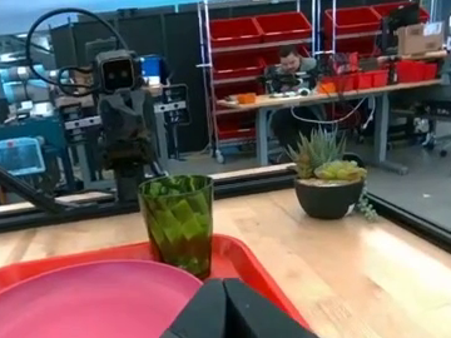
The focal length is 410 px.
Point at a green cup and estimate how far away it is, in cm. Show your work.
Position in the image: (174, 197)
Opposite edges: (147, 227), (212, 227)
Apparent size = 212 − 147 = 65 px
Physical size ≈ 7.4 cm
Depth = focal length × physical size ÷ apparent size = 410 × 7.4 ÷ 65 = 46.7 cm
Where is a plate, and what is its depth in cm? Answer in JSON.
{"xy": [67, 327], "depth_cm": 40.2}
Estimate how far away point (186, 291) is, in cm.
42.0
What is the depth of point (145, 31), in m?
3.97
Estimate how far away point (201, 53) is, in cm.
392.3
